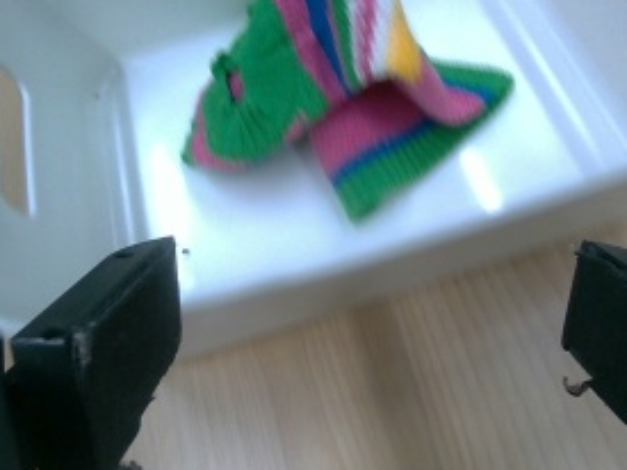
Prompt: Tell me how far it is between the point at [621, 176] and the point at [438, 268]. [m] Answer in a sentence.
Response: I get 0.070 m.

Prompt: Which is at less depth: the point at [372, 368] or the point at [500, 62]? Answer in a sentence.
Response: That would be the point at [372, 368].

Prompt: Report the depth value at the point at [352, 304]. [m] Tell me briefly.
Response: Looks like 0.213 m.

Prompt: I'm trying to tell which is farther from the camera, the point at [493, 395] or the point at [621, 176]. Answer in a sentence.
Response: The point at [493, 395] is the farther one.

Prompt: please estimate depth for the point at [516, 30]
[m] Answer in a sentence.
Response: Its depth is about 0.271 m.

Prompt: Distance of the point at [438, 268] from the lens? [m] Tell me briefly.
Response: Somewhere near 0.189 m.

